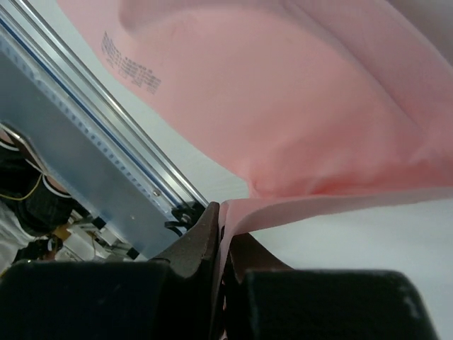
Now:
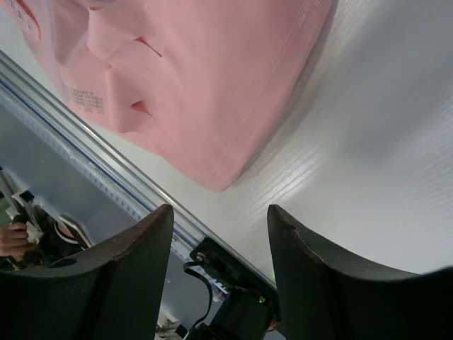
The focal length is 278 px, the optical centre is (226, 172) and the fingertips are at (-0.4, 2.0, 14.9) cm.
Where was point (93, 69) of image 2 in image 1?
[167, 54]
